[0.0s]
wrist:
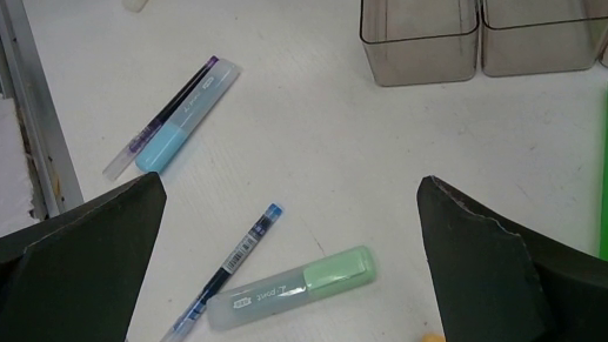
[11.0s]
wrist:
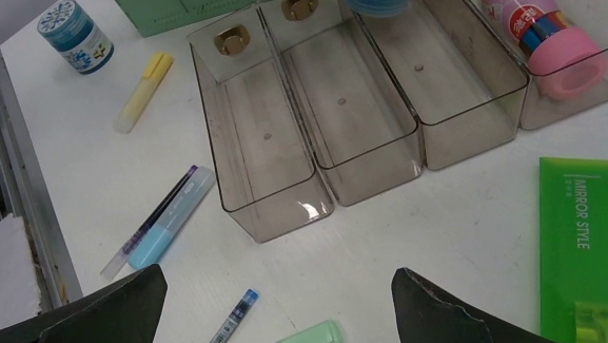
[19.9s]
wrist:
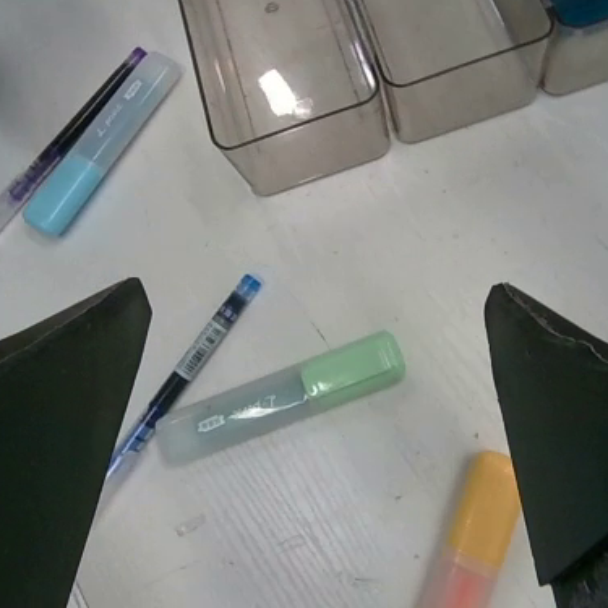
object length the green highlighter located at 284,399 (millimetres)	119
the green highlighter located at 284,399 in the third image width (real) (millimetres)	23
